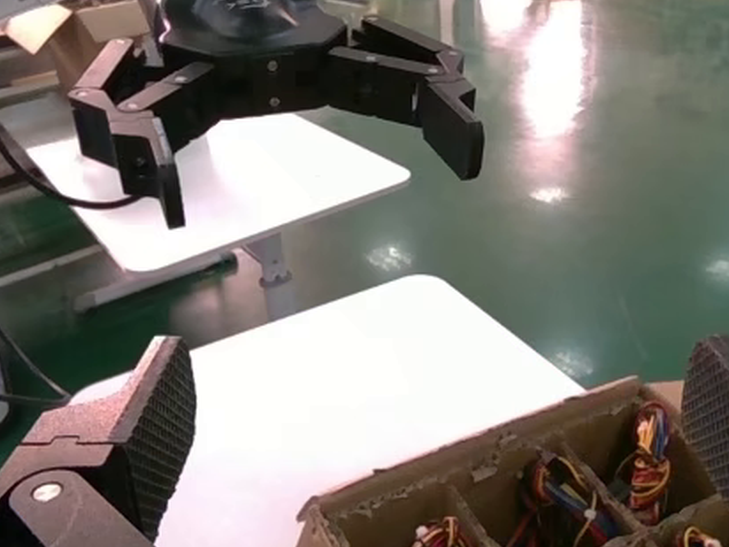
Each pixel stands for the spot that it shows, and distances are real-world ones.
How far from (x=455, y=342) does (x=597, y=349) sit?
1185 mm

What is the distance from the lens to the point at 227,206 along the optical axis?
4.806 feet

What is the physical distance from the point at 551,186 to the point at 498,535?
8.582ft

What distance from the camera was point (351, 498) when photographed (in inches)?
18.53

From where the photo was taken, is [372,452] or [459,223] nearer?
[372,452]

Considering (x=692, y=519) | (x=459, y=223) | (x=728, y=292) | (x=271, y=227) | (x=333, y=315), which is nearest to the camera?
(x=692, y=519)

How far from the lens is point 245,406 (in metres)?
0.98

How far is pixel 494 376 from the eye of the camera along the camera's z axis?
3.273 ft

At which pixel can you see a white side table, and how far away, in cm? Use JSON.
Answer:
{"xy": [340, 379], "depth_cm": 101.3}

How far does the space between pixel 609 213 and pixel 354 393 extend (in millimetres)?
2052

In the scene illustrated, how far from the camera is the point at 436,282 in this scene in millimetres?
1200

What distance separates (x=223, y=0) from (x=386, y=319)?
807 millimetres

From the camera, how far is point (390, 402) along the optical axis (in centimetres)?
96.5

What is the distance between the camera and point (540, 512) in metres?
0.50

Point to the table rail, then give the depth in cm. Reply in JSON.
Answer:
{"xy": [445, 416], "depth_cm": 93.7}

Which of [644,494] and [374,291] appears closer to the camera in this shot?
[644,494]

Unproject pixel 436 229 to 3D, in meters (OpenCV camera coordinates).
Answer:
(0.260, -0.156, 2.786)

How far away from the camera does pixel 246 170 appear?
1.61 metres

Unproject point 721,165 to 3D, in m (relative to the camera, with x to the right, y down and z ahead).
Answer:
(1.425, -0.429, 3.058)
